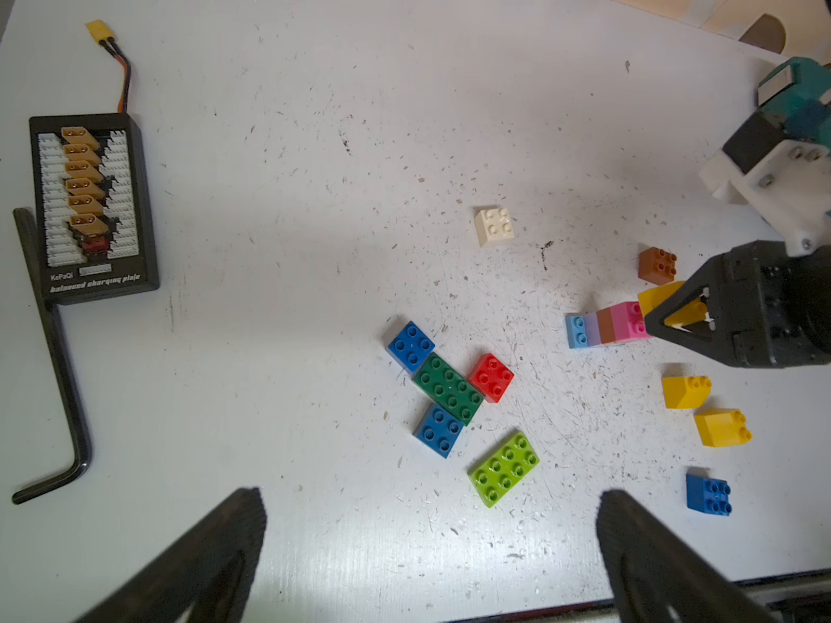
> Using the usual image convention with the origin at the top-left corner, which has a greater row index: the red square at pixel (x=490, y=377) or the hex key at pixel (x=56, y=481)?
The hex key.
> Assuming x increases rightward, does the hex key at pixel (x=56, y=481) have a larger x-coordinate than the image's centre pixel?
No.
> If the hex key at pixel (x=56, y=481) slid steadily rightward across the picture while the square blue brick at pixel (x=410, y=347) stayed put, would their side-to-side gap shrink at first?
Yes.
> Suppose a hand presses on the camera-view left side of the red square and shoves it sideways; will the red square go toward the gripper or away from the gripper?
Away from the gripper.
